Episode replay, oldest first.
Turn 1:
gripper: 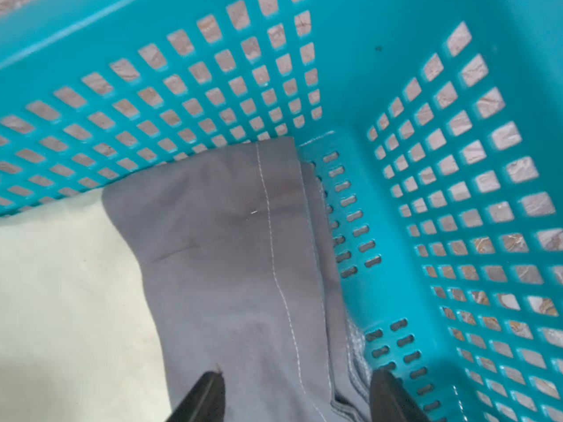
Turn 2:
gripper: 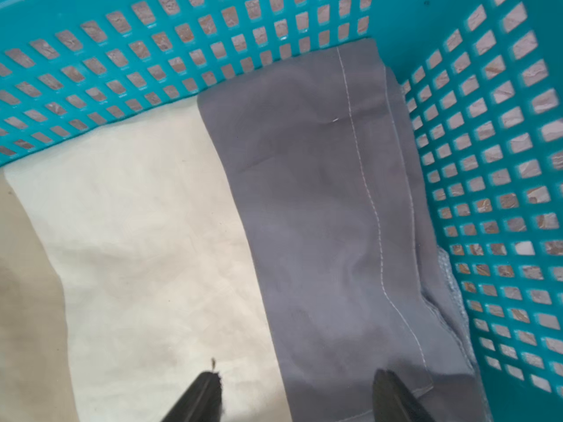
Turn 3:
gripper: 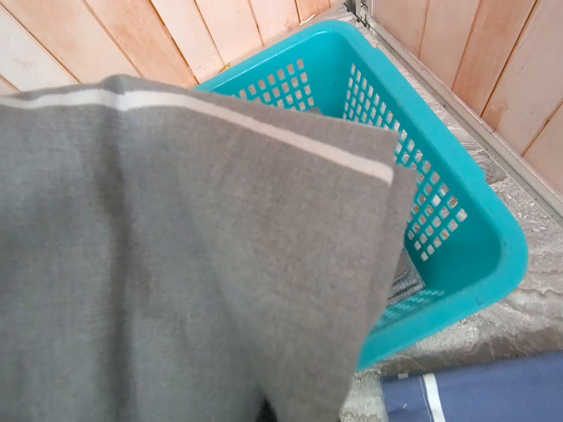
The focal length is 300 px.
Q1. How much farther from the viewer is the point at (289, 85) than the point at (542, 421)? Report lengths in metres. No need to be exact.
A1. 0.11 m

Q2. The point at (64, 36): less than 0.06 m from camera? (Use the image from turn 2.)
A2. No

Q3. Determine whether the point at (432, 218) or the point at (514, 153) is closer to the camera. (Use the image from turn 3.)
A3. The point at (432, 218)

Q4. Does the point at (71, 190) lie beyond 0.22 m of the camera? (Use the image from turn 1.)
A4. No

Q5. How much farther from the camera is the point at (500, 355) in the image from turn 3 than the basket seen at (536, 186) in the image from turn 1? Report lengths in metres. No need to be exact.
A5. 0.15 m

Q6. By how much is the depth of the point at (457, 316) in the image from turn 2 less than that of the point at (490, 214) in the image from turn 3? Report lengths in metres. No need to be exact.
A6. 0.03 m

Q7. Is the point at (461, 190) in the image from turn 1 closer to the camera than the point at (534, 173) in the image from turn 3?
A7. Yes

